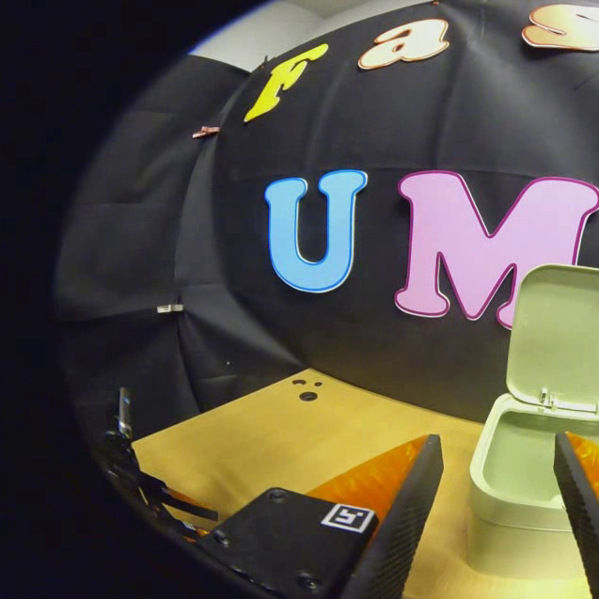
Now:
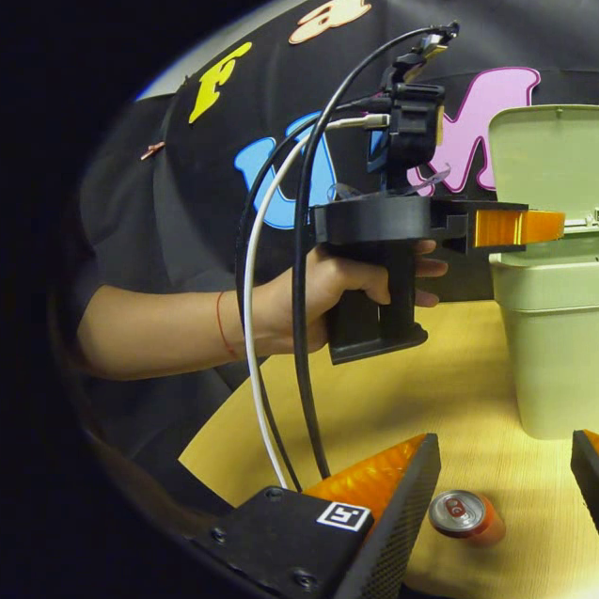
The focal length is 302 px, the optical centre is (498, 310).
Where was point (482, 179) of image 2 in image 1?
[502, 314]
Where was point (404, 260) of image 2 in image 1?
moved
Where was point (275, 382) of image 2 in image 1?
[244, 428]
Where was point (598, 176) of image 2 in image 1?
out of view
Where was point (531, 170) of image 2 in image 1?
[558, 344]
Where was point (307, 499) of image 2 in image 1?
on the gripper
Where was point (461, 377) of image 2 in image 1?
hidden
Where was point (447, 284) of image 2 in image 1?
[435, 397]
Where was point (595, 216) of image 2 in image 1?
out of view
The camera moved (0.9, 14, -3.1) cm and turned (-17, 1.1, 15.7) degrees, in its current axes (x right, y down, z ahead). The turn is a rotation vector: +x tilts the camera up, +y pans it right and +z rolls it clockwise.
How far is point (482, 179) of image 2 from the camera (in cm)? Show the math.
In image 1: (502, 314)
Lens distortion: too large to triangulate
Depth by eye ≈ 54.1 cm
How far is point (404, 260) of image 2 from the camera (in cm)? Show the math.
In image 1: it moved, so can't triangulate
Depth by eye ≈ 19.2 cm
